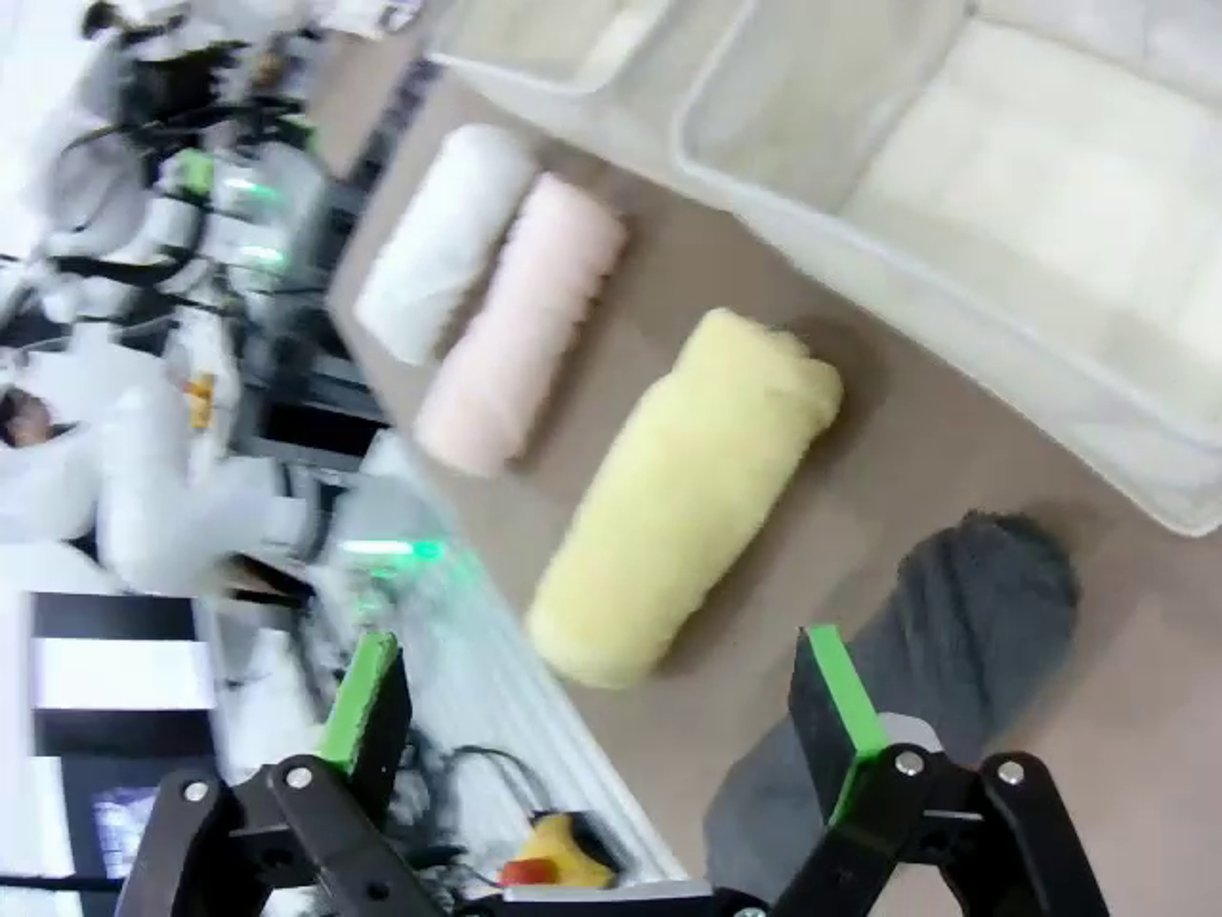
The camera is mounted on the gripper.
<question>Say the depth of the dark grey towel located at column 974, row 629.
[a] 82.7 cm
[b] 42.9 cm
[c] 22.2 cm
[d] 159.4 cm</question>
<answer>c</answer>
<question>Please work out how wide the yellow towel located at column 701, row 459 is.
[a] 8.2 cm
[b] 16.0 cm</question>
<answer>a</answer>
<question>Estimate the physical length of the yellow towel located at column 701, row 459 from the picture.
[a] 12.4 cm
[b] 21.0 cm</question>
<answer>b</answer>
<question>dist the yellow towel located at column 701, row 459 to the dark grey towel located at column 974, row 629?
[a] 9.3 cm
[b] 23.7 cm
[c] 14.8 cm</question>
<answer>c</answer>
